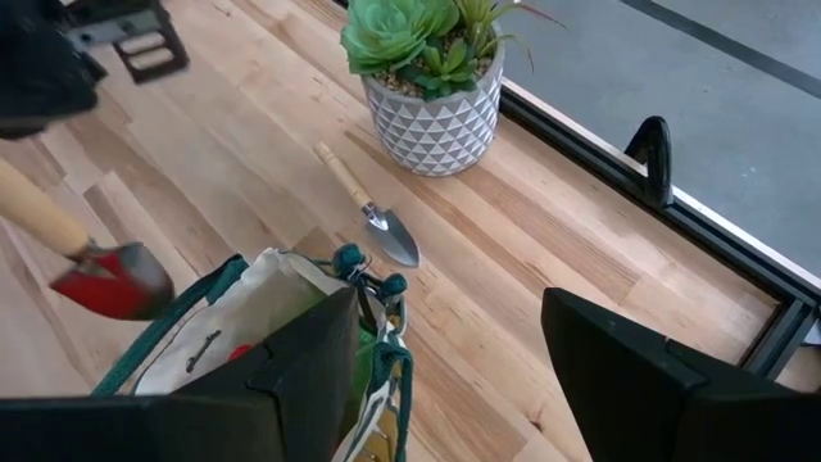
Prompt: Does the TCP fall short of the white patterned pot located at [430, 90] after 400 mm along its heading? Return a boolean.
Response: false

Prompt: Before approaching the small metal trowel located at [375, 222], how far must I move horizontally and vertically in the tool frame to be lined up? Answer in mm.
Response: left by 56 and down by 88

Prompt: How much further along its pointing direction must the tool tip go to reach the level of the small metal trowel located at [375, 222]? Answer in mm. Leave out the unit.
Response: 314

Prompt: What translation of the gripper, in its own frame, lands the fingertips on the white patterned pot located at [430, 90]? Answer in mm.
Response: left by 1, up by 44 and forward by 261

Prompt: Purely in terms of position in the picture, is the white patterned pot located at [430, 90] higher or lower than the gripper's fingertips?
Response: higher

